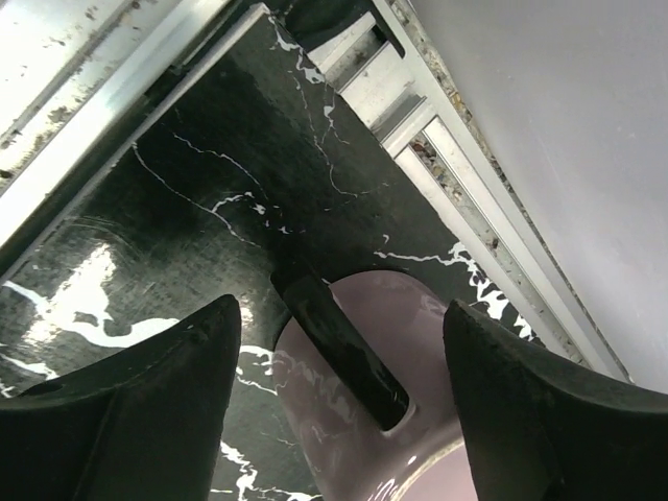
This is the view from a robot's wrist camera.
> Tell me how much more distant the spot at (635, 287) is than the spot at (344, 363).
99 mm
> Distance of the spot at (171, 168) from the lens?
156 mm
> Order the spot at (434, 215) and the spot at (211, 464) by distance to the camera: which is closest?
the spot at (211, 464)
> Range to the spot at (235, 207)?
169 mm
